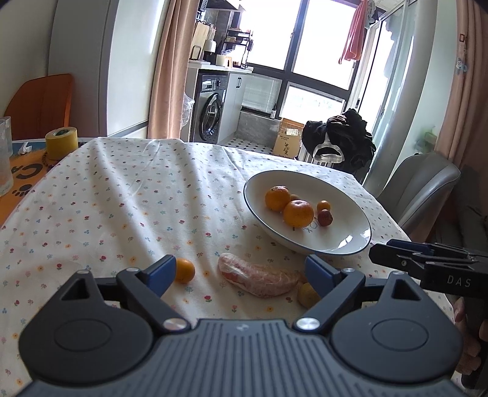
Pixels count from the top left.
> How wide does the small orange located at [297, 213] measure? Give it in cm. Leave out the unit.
4.6
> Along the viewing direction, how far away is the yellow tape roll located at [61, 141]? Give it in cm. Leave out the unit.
35.2
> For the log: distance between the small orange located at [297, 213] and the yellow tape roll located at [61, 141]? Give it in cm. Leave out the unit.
48.1
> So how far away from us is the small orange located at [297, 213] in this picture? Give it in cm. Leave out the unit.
31.6
